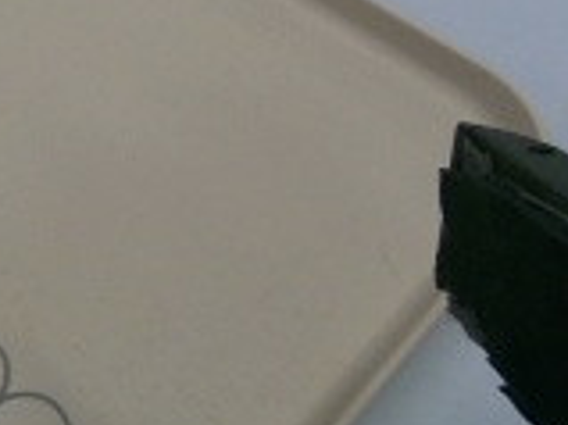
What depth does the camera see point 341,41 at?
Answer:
26.7 cm
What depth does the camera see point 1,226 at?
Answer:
21.2 cm
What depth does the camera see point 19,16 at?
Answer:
25.6 cm
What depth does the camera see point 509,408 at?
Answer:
21.2 cm
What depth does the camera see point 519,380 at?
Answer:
9.2 cm
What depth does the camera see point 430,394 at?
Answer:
20.9 cm
